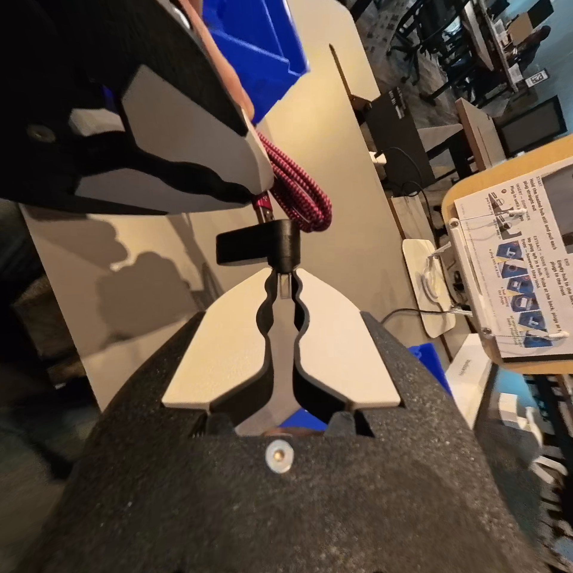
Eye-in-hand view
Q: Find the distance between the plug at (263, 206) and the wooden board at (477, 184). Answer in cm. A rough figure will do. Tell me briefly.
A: Close to 46 cm.
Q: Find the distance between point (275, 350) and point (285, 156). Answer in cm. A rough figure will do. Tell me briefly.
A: Close to 22 cm.
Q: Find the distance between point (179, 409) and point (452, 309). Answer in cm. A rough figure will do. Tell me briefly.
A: Close to 64 cm.
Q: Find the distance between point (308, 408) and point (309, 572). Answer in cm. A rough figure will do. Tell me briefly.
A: Close to 4 cm.
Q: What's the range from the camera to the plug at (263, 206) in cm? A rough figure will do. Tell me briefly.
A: 14 cm, roughly.
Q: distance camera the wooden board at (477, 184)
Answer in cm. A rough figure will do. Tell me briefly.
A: Approximately 42 cm.
